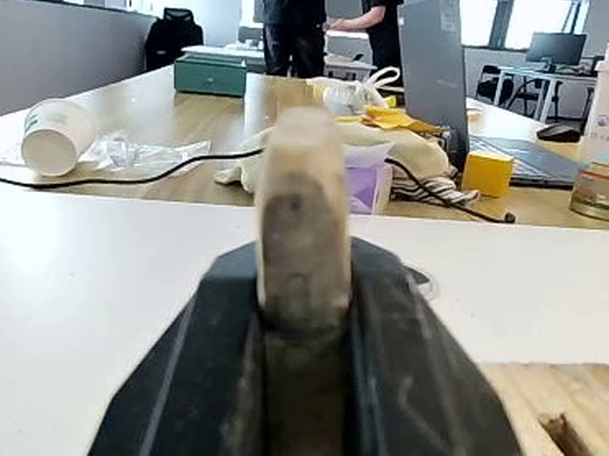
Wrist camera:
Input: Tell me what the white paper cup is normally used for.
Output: Holding drinks
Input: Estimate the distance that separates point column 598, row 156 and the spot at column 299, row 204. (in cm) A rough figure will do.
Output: ~55cm.
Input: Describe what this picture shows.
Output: A gripper reaches over a white surface in an office, with a cluttered wooden table holding a paper cup, a green box, cloths and a laptop, and people standing in the background.
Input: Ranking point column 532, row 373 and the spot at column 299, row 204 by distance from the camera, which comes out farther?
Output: Point column 532, row 373.
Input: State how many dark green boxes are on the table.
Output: One
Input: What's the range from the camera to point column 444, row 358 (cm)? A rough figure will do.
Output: ~6cm.
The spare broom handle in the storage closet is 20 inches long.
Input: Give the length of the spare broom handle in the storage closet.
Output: 20 inches
